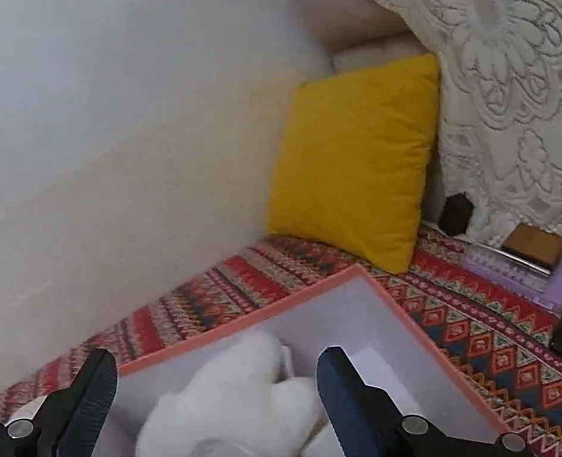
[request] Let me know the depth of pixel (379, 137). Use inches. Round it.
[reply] Pixel (379, 137) sits about 23 inches away.
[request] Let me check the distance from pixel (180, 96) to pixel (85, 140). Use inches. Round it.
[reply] approx 8 inches
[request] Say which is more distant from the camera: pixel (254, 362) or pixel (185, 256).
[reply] Pixel (185, 256), I'd say.
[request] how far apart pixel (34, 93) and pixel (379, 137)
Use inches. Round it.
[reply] I get 25 inches.
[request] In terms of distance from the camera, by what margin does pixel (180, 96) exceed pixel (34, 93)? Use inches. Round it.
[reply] 6 inches farther.
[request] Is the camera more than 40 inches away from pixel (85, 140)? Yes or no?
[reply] No.
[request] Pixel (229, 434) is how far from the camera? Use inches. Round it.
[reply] Maybe 11 inches.
